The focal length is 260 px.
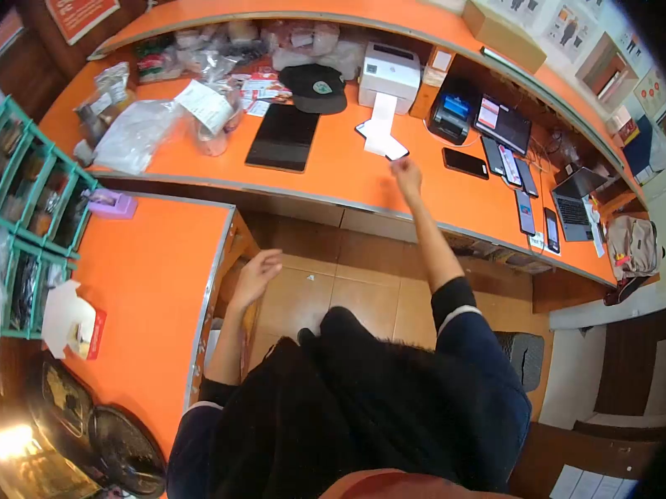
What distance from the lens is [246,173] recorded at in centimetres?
62.4

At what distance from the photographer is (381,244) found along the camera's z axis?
1.410 m

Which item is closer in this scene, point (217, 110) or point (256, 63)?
point (217, 110)

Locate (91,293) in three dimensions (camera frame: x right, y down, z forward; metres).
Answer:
(-0.783, 0.137, 0.544)

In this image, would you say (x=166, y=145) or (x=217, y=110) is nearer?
(x=217, y=110)

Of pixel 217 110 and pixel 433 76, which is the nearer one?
pixel 217 110

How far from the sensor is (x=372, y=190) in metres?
0.665

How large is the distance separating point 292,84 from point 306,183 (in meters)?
0.385

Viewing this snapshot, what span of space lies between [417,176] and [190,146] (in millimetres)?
605

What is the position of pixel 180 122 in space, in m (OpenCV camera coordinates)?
(-0.460, -0.402, 0.616)

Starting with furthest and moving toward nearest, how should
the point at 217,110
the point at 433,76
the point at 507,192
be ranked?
the point at 507,192 > the point at 433,76 > the point at 217,110

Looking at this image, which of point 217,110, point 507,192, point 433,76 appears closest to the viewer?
point 217,110

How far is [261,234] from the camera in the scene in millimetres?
1515

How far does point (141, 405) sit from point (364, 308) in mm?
1226

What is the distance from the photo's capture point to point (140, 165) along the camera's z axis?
1.890 ft

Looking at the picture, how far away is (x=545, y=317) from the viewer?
1.455 metres

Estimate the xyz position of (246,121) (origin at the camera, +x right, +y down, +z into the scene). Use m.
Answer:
(-0.250, -0.383, 0.660)

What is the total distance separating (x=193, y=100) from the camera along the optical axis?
479mm

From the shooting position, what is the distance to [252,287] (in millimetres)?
440

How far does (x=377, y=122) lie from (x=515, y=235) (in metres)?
0.548

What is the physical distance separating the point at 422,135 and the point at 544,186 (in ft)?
1.858

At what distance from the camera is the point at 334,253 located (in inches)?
60.37

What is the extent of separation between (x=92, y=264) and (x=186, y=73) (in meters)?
0.810
